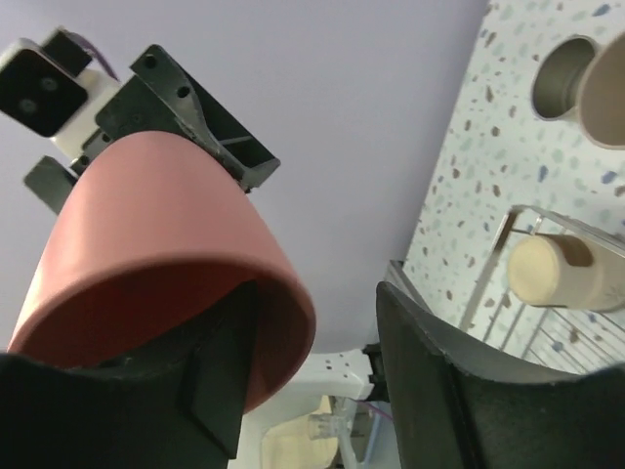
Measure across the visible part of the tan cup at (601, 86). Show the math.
Actual size ≈ 7.2 cm
Endpoints: (601, 51), (601, 146)
Size in pixels = 146 - 51 = 95 px
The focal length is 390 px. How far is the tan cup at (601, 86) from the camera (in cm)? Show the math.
Distance from the camera = focal length × actual size / size in pixels = 390 × 7.2 / 95 = 29.6 cm
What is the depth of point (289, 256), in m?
0.818
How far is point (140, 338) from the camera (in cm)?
13.8
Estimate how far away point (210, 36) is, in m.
0.598
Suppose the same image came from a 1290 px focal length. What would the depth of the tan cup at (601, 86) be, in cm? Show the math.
Distance from the camera = focal length × actual size / size in pixels = 1290 × 7.2 / 95 = 97.8 cm
